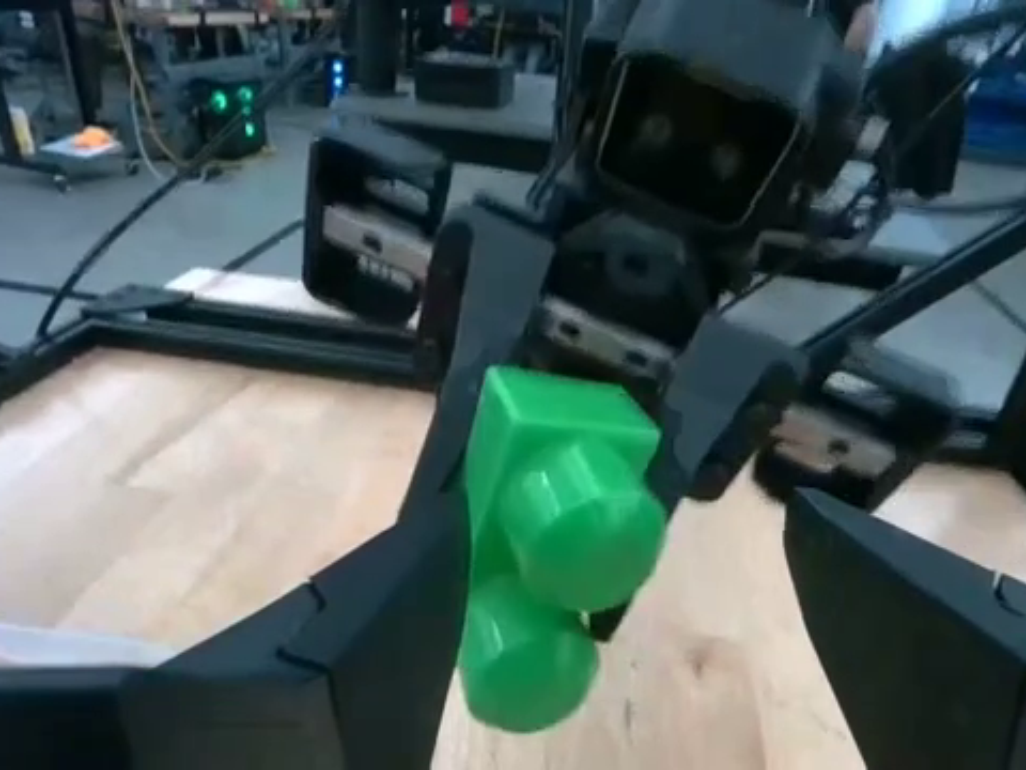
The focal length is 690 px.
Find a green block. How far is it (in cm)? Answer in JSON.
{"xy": [565, 512], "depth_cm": 10.9}
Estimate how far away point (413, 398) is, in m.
0.525
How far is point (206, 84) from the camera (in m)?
3.945
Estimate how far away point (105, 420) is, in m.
0.458
